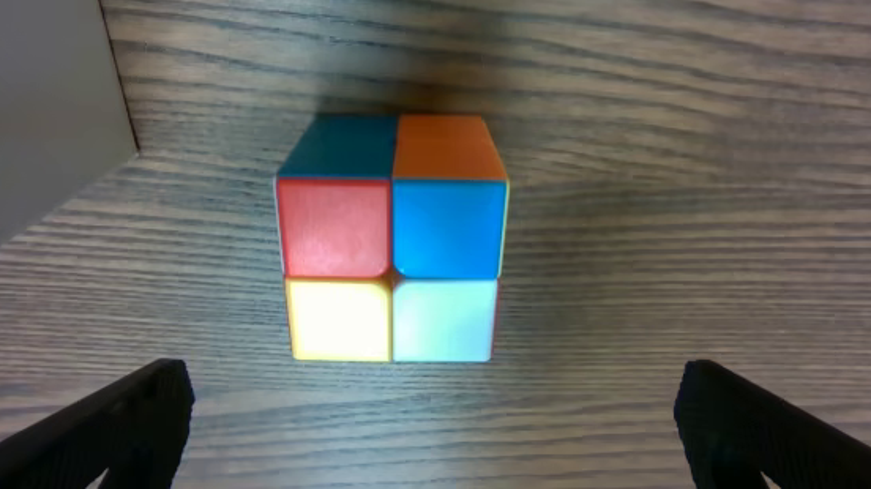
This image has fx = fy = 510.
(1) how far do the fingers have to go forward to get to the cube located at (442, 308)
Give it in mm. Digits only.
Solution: 27
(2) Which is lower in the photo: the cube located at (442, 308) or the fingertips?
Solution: the fingertips
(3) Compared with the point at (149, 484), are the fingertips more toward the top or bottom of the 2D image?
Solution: top
